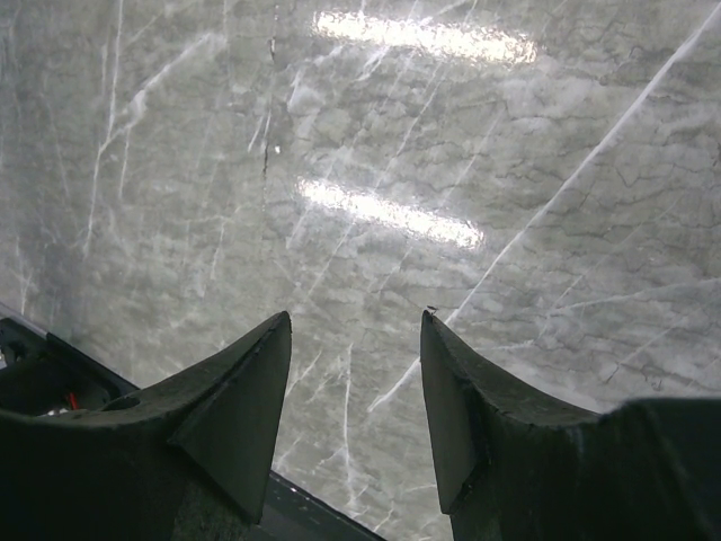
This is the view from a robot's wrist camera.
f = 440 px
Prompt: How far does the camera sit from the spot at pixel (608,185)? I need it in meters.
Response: 0.188 metres

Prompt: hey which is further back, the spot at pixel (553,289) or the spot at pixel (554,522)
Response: the spot at pixel (553,289)

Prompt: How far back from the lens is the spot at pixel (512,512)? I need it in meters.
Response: 0.060 metres

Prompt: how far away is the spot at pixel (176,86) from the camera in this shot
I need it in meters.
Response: 0.285 metres

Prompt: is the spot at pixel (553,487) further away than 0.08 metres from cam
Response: no

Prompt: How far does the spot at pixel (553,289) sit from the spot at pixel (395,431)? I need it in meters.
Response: 0.139 metres

